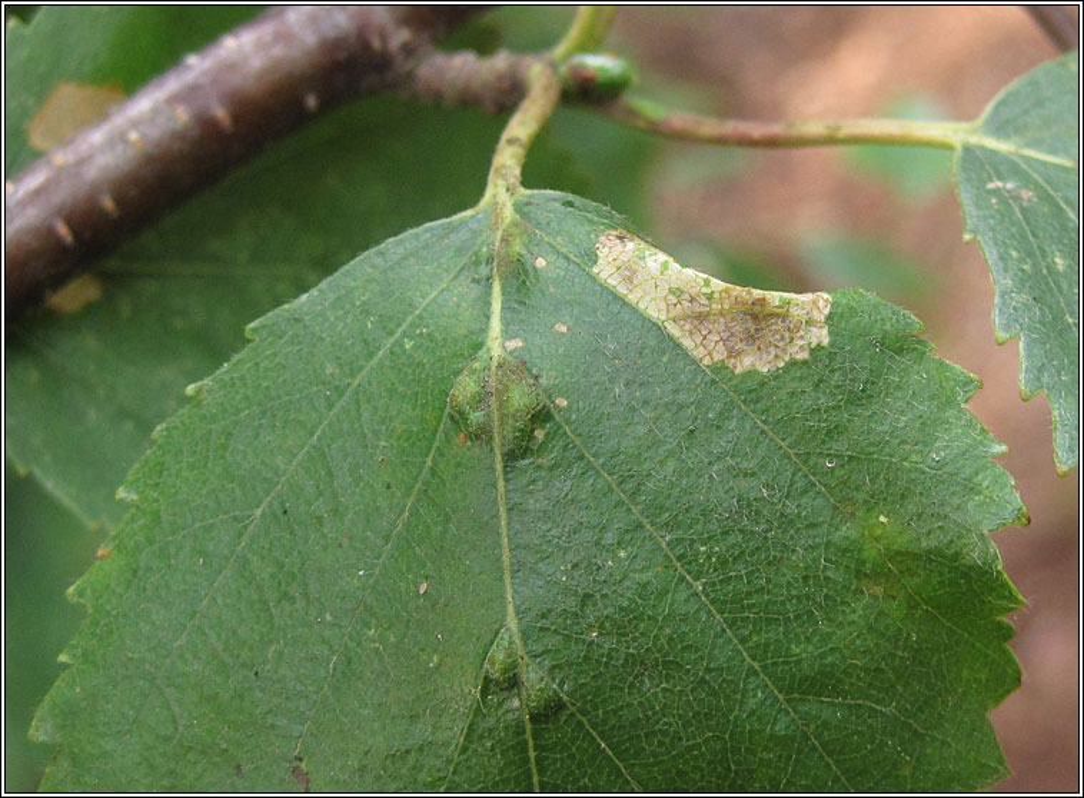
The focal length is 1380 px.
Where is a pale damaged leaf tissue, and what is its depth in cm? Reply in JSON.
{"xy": [714, 308], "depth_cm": 5.9}
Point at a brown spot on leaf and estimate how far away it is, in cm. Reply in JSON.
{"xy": [70, 113], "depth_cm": 7.3}
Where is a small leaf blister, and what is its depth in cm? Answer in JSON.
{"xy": [496, 398], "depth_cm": 5.7}
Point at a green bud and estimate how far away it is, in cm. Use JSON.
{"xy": [595, 76], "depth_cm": 6.8}
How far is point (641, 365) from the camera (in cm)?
5.8
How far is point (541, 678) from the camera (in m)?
0.057
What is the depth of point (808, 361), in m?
0.058
